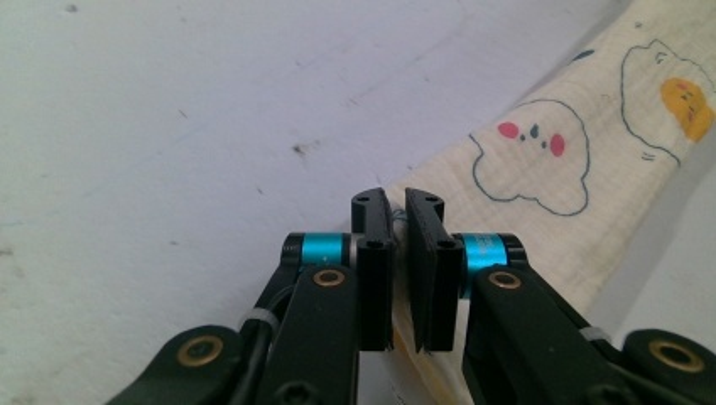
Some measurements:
Of the pair the spot at (676, 75) and the spot at (287, 282), the one farther out is the spot at (676, 75).
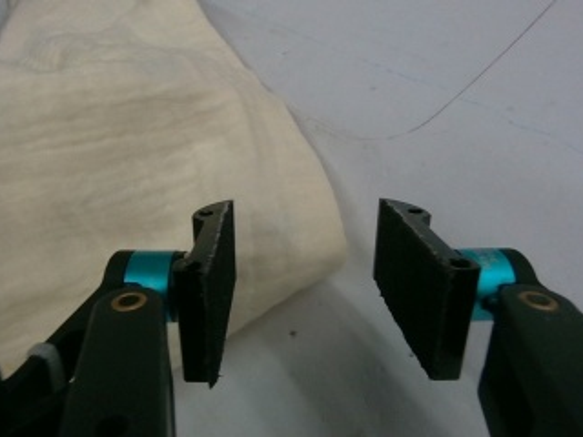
Of the pair the spot at (470, 28) and the spot at (438, 195), the one farther out is the spot at (470, 28).
